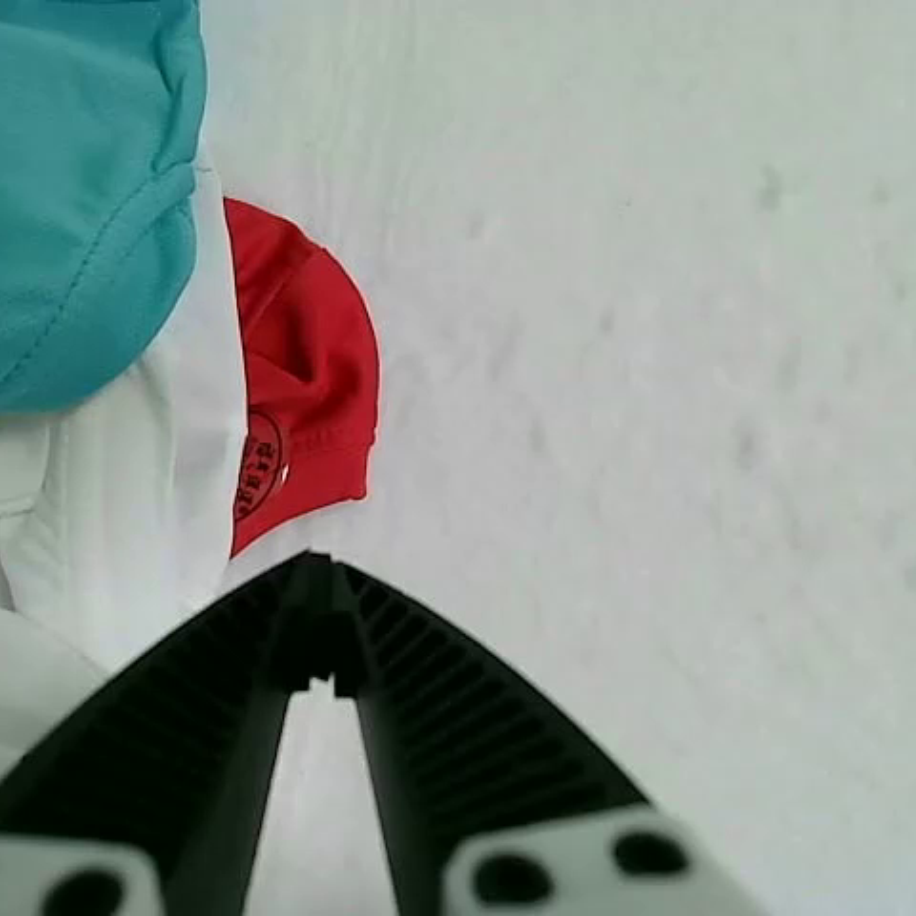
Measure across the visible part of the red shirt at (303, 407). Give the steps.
Actual span ≈ 7.6 cm
Opposite edges: (300, 230), (306, 514)
Span in the image = sqrt((306 - 300)^2 + (514 - 230)^2) = 284 px
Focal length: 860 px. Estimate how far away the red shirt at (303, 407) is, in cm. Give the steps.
Depth = focal length * actual span / span in the image = 860 * 7.6 / 284 = 23.0 cm
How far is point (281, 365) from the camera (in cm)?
22.6
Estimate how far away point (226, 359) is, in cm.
21.7
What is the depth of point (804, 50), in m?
0.23
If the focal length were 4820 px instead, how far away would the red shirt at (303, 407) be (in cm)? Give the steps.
Depth = focal length * actual span / span in the image = 4820 * 7.6 / 284 = 129.0 cm
